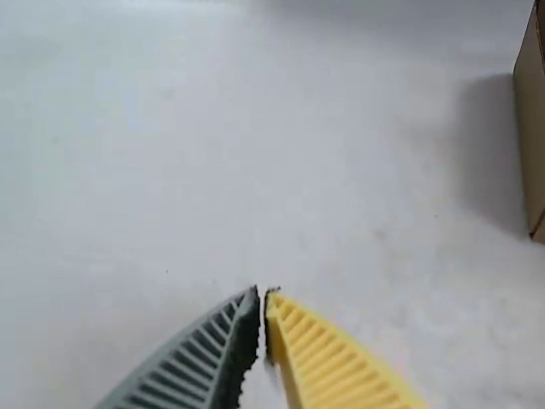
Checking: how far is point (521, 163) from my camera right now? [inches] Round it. 12 in.
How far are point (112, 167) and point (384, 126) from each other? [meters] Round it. I'd say 0.21 m.
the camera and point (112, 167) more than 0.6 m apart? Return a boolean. false
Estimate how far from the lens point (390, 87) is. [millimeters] About 367 mm from the camera.
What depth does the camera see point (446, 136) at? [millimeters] Roughly 319 mm from the viewpoint.
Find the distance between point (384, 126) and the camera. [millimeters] 336 mm from the camera.
